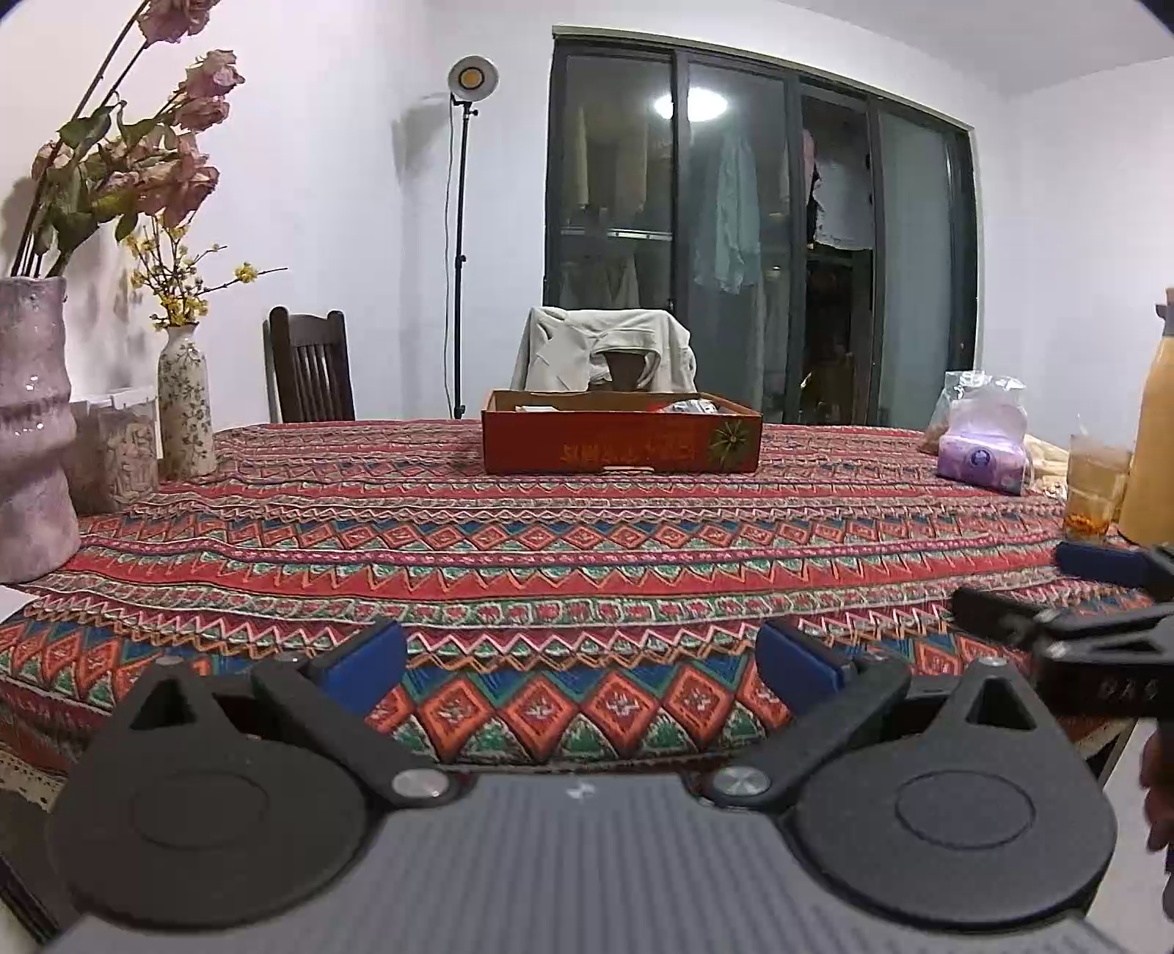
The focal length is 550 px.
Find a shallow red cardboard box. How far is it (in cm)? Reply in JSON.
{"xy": [621, 441], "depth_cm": 60.1}
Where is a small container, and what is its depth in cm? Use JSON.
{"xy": [118, 448], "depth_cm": 41.5}
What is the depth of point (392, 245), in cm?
185.5
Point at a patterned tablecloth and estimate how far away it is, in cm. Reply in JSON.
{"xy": [514, 544], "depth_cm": 40.6}
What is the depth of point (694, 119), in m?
2.083
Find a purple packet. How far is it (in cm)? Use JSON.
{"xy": [984, 457], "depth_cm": 58.4}
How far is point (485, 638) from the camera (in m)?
0.278
